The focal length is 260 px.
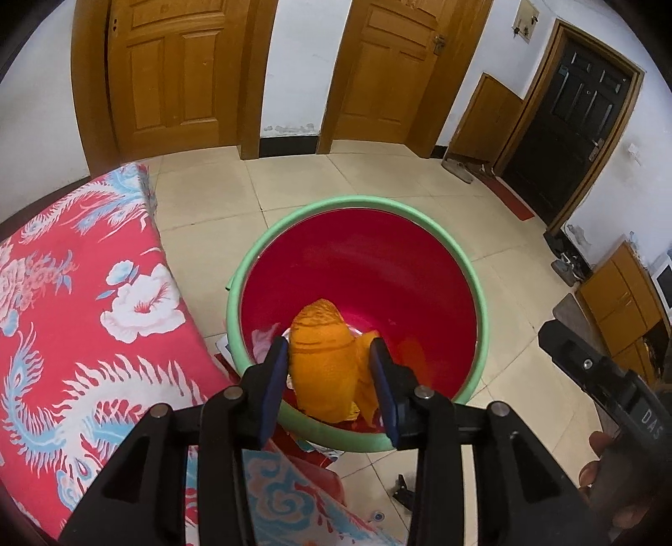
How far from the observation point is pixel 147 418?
0.187ft

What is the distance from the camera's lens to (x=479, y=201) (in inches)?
62.26

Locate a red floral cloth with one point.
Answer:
(84, 294)

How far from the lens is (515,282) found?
1142 mm

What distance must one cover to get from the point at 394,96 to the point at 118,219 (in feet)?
6.199

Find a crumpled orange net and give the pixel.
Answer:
(324, 370)

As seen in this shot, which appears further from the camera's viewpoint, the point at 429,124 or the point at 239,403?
the point at 429,124

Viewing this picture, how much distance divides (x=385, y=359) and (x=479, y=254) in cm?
133.5

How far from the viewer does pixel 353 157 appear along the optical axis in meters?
1.510

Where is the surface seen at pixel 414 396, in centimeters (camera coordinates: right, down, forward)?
(2.7, 3.8, 7.5)

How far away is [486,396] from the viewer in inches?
28.69

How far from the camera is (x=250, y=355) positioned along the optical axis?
0.583ft

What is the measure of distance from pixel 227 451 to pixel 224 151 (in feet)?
5.222

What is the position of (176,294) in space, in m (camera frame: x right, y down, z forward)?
(-0.108, 0.011, 0.156)

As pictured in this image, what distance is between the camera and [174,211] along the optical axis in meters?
0.956

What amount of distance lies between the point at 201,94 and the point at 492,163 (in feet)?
8.297

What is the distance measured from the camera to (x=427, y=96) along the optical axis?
58.60 inches

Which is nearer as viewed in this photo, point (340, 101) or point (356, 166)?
point (340, 101)

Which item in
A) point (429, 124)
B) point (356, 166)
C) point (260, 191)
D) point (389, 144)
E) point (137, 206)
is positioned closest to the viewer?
point (137, 206)
